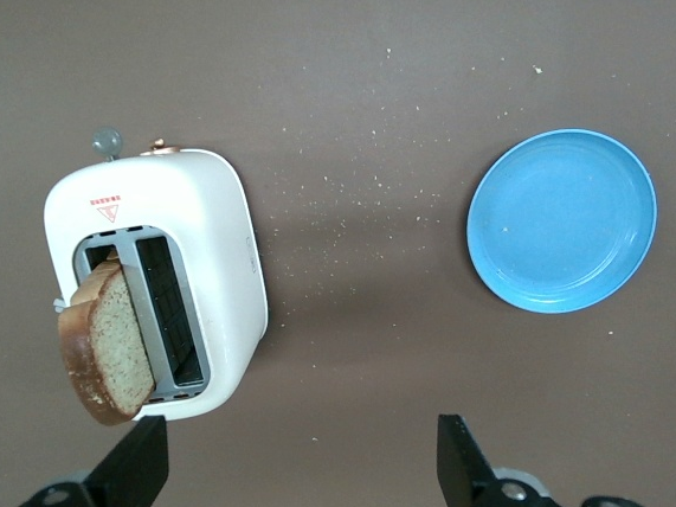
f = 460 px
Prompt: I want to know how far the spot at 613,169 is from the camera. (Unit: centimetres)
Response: 48.0 cm

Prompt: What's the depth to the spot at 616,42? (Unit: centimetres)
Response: 46.2 cm

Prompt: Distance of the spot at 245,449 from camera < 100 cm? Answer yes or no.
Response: Yes

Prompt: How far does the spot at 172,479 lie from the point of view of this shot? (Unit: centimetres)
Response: 59.1 cm

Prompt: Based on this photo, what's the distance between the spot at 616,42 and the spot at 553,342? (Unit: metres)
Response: 0.330 m

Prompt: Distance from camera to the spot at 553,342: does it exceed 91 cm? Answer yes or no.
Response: No

